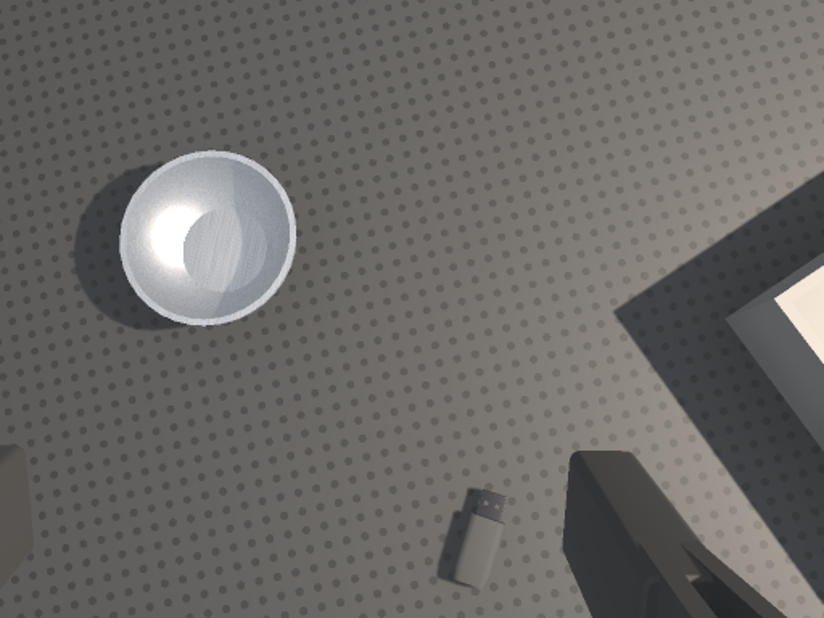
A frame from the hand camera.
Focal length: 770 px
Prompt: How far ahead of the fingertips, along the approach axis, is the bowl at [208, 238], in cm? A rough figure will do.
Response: 29cm

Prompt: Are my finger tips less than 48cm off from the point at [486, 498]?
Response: yes

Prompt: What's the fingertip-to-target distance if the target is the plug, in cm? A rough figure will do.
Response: 26cm

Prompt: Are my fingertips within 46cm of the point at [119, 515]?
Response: yes

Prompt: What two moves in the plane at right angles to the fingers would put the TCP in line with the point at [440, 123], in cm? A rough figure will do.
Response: 5cm to the right / 6cm up

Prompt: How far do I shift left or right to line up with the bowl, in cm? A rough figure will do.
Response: 7cm to the left

